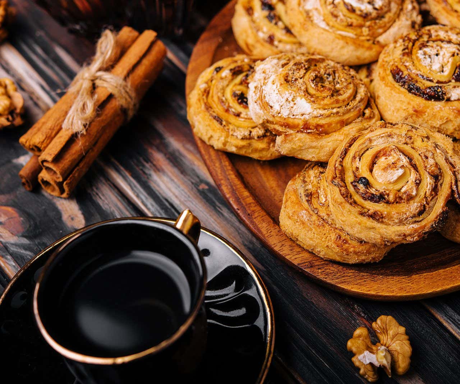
> Which one's further back, the walnut half at (382, 350) or the tied knot of twine at (98, 80)?
The tied knot of twine, I'd say.
> What is the length of the bundle of cinnamon sticks at (85, 147) at its widest or tallest, whichever is longer in cm? A rough figure will do.
around 10cm
> What is the longest dimension of the tied knot of twine at (98, 80) in cm? A rough figure will do.
Estimated 5cm.
> distance camera the cinnamon swirl pastry at (309, 103)
Report lengths in cm. A rough figure will do.
About 28cm from the camera.
> Compared to 6cm, is the tied knot of twine at (98, 80) wider? (Y/N)
N.
> how far the tied knot of twine at (98, 80) from the walnut half at (382, 350)
Report lengths in cm. A rough figure will do.
Straight line: 18cm.
